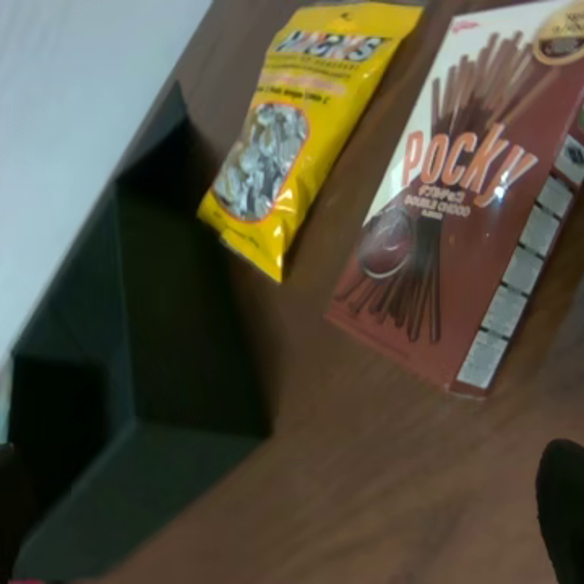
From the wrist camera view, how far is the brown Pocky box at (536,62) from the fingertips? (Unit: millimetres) 179 millimetres
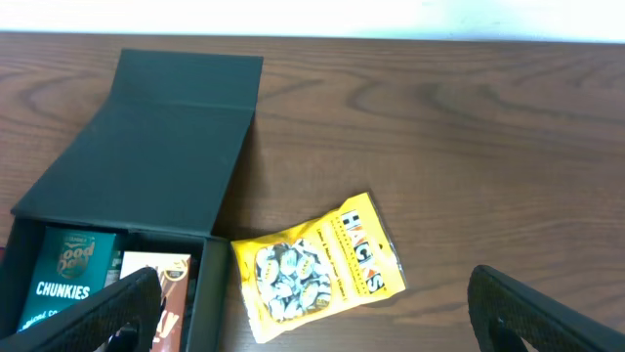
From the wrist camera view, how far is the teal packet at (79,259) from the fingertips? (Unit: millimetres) 338 millimetres
